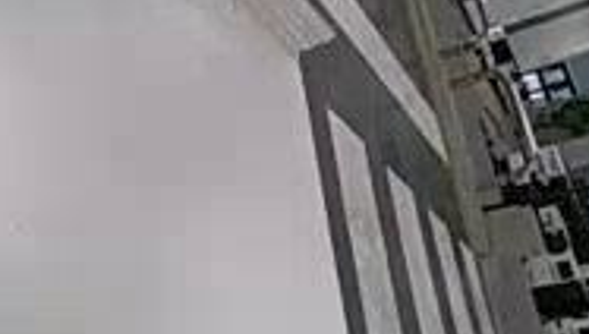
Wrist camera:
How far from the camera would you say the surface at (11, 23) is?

Somewhere near 305 mm.

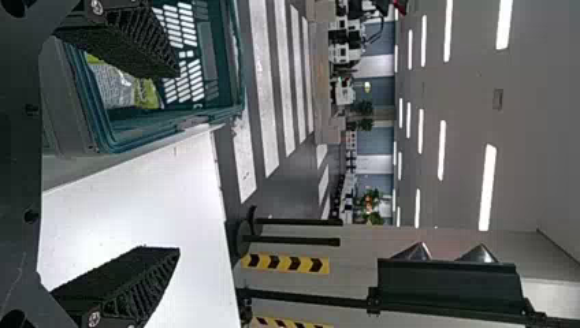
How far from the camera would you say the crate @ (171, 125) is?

Somewhere near 309 mm.

